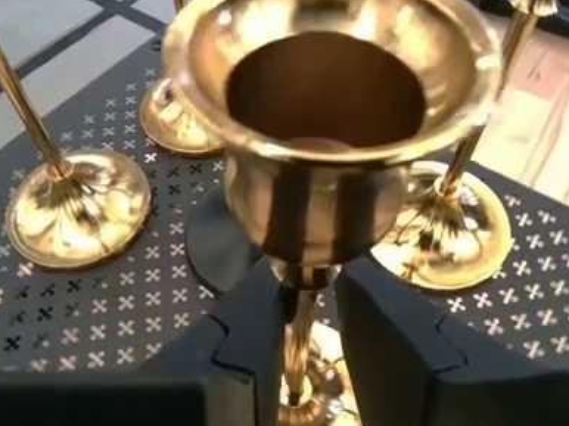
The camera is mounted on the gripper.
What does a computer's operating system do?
It manages the computer's hardware and lets other programs run.

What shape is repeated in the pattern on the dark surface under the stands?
Small crosses or X shapes

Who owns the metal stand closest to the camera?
I can't tell who owns it from the photo.

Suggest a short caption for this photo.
Gripper holding a shiny candlestick

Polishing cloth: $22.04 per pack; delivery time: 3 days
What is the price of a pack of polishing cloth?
$22.04 per pack

